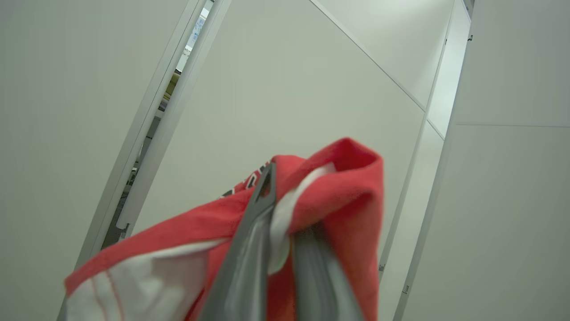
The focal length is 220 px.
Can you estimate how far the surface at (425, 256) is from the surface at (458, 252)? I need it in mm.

114 millimetres

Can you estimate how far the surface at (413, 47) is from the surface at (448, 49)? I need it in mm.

338 millimetres

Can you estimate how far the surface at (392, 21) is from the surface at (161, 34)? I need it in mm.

807 millimetres

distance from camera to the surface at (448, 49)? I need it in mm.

1068 millimetres

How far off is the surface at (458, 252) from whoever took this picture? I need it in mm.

727 millimetres

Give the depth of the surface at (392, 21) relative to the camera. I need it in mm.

807 millimetres

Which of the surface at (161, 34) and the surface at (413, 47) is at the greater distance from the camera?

the surface at (413, 47)

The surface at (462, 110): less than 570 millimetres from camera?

no

